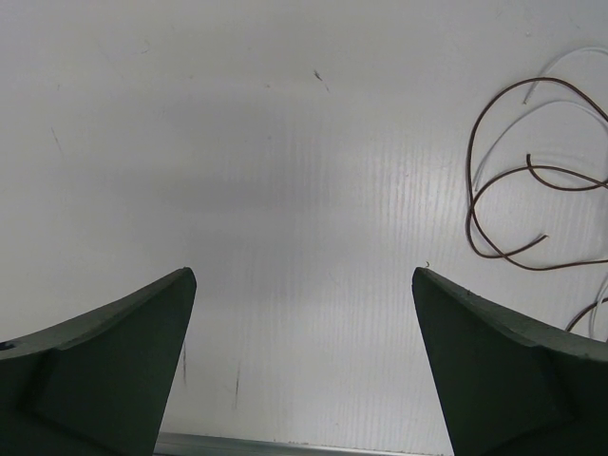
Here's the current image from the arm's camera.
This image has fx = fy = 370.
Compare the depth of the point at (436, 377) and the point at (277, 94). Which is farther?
the point at (277, 94)
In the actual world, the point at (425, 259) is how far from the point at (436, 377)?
about 142 mm
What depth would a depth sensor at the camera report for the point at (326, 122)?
about 245 mm
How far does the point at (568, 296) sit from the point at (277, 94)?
about 244 mm
